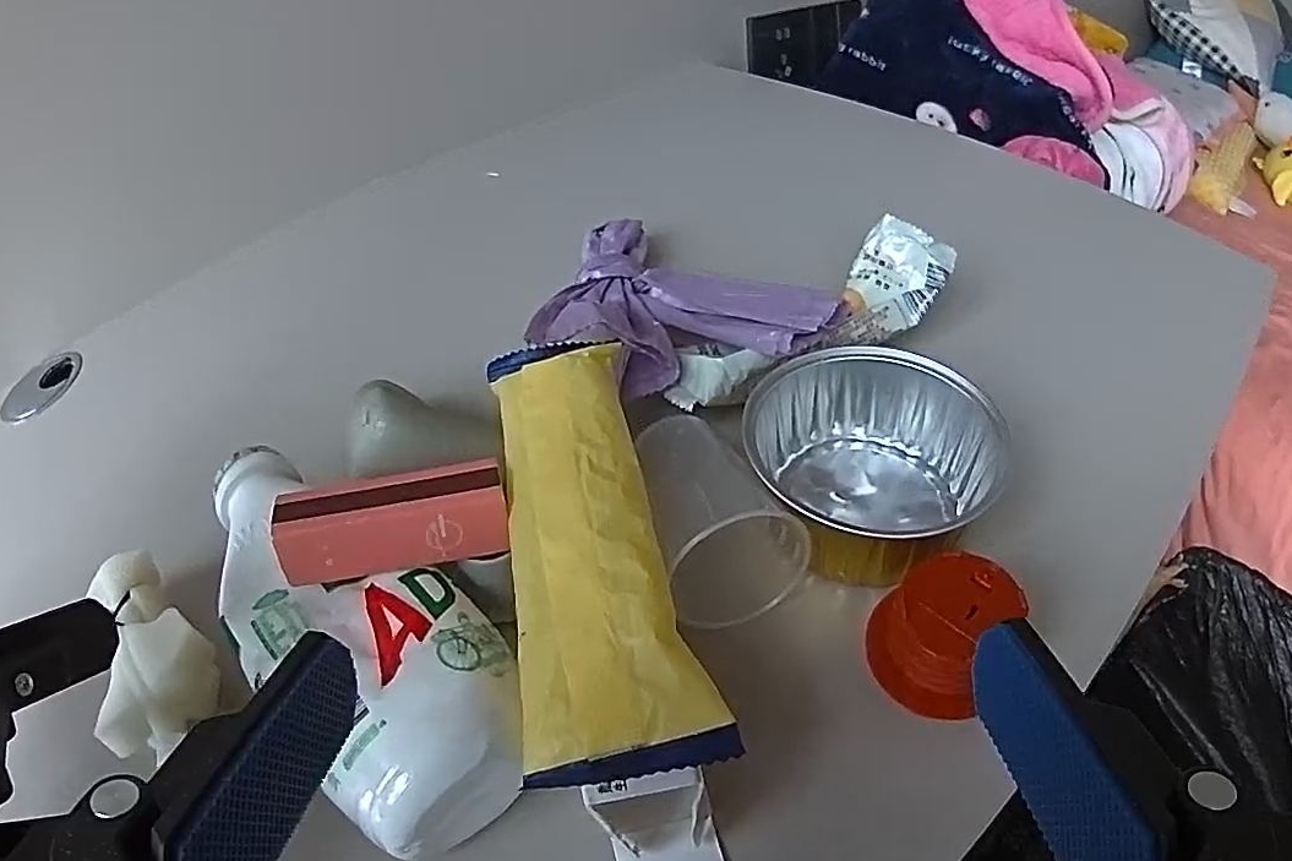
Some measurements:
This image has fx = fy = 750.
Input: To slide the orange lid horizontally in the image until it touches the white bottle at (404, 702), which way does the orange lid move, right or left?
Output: left
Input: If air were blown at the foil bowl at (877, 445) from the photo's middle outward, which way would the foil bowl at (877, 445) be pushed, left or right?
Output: right
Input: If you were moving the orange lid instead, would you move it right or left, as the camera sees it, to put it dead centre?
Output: left
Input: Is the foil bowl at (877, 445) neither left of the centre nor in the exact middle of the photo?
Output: yes
